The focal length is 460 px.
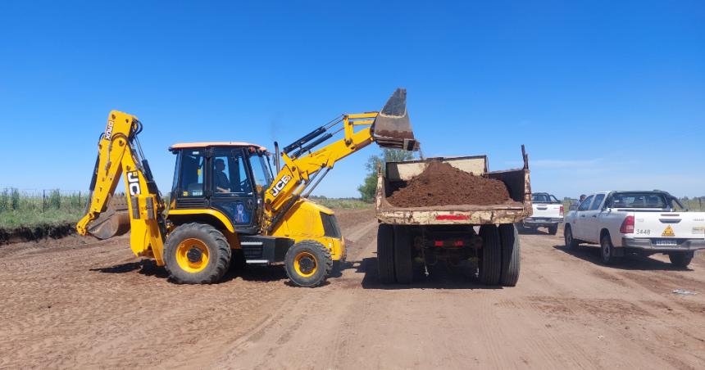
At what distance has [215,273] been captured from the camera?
8.57m

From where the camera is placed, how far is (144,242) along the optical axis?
9031mm

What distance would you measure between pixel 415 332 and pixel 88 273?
24.6ft

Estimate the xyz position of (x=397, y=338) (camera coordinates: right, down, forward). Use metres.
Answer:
(0.51, 1.74, 5.23)

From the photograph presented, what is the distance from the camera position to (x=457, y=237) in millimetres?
8148

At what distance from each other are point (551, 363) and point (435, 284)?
4.26 metres

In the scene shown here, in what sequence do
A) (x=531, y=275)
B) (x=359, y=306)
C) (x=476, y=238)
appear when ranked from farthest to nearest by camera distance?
(x=531, y=275) > (x=476, y=238) > (x=359, y=306)

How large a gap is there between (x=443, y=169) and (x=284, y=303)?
399cm

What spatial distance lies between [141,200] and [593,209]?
38.1 feet

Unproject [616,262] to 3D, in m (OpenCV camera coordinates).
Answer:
(6.52, 1.92, 11.42)

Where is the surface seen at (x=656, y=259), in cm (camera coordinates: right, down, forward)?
(810, 200, 1231)

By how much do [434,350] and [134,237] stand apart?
262 inches

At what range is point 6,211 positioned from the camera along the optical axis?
18.9 meters

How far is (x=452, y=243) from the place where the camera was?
808 centimetres

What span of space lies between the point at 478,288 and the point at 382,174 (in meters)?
2.65

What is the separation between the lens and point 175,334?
5527 mm

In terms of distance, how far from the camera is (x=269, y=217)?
9195mm

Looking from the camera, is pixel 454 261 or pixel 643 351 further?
pixel 454 261

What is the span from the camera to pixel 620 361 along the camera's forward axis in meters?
4.48

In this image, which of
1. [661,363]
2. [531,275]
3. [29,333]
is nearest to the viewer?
[661,363]

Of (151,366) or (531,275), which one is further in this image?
(531,275)

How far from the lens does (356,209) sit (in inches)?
1849
